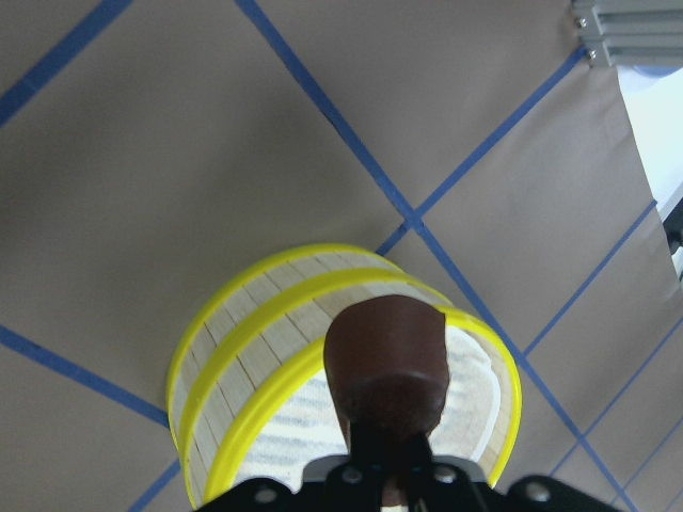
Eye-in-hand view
Input: Which is at less depth: the spot at pixel (x=490, y=291) or the spot at pixel (x=459, y=104)?
Output: spot at pixel (x=459, y=104)
Input: Where along the depth axis is the spot at pixel (x=344, y=242), counting from the camera (cm)?
Output: 37.6
Input: Need depth of the spot at pixel (x=475, y=300) from the camera. Answer in cm.
Output: 47.3
